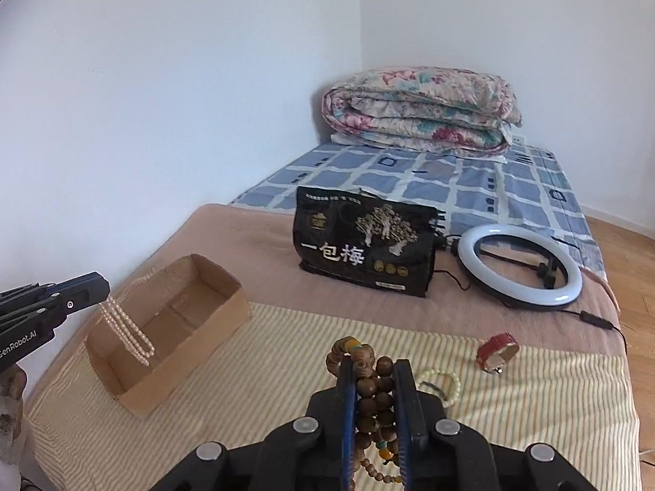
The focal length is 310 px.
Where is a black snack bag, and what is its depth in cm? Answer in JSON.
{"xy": [358, 239], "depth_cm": 49.0}
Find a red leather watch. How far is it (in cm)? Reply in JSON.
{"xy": [488, 351], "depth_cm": 36.4}
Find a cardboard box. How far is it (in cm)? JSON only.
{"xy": [191, 306], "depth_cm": 47.2}
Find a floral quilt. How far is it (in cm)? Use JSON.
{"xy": [425, 108], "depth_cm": 98.9}
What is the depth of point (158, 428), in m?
0.314
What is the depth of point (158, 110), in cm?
50.9
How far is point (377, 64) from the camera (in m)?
1.315
